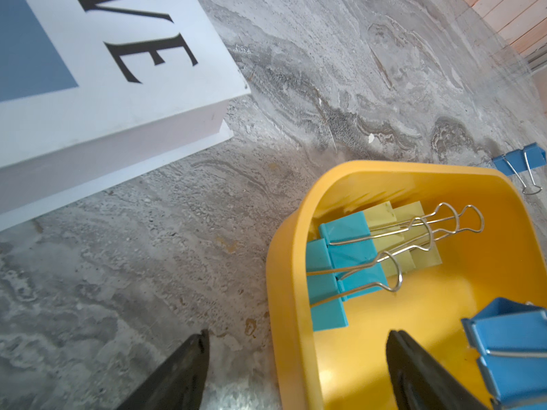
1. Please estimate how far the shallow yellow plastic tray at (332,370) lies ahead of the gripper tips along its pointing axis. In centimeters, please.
2.4 centimeters.
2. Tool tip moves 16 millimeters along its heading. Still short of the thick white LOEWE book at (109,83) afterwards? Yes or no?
Yes.
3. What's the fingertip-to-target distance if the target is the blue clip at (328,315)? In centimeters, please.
4.3 centimeters.
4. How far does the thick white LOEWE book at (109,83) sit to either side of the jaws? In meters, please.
0.073 meters left.
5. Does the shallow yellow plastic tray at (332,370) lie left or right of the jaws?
Right.
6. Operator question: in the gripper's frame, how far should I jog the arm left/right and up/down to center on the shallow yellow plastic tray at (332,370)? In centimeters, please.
2.1 centimeters right / 6.5 centimeters down.
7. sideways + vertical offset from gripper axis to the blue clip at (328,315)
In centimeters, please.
1.6 centimeters right / 2.5 centimeters down.
